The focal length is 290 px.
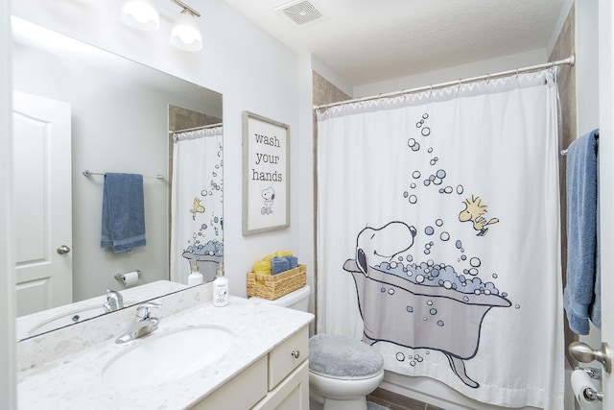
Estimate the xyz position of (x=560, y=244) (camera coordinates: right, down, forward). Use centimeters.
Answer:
(137, 21, 158)

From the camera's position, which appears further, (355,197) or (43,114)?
(355,197)

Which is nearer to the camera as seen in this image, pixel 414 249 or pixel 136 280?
pixel 136 280

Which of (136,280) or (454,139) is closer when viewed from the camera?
(136,280)

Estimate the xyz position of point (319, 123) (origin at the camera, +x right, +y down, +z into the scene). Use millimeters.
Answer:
(97, -612, 2201)

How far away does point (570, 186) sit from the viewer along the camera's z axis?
1.15 meters

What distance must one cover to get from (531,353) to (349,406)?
104cm

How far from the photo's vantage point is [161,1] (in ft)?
4.16

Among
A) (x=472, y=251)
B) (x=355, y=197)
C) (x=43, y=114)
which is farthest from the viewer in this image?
(x=355, y=197)

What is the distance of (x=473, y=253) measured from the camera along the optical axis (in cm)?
172

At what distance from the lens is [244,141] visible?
5.59 ft

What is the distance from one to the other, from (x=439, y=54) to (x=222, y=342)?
93.7 inches

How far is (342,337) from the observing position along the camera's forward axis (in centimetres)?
181

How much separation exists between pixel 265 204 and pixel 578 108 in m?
1.71

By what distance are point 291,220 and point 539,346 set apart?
1631 millimetres

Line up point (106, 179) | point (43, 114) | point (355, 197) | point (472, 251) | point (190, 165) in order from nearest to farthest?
point (43, 114)
point (106, 179)
point (190, 165)
point (472, 251)
point (355, 197)

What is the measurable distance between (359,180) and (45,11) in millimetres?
1709

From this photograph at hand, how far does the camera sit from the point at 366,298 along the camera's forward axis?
2025 mm

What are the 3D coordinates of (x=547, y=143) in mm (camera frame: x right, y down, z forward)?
(1278, -326, 1559)

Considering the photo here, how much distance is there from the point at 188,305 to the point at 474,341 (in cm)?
161

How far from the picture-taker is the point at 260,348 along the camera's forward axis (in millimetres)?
1021

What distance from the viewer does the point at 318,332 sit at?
222 centimetres

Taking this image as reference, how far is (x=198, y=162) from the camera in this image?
4.79ft
